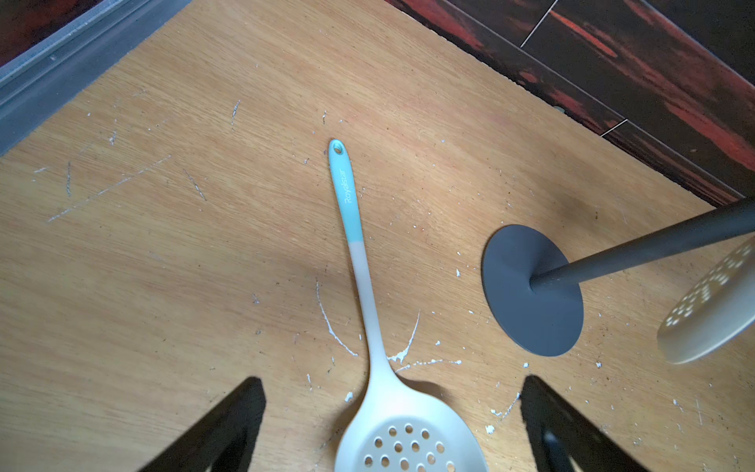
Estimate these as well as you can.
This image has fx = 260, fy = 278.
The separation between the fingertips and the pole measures 22.6 cm.
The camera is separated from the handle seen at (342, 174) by 25.7 cm.
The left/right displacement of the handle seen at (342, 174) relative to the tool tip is 4.3 cm left.
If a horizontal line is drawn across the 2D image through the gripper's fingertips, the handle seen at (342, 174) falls above it.
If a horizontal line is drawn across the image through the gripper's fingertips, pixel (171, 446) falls below it.
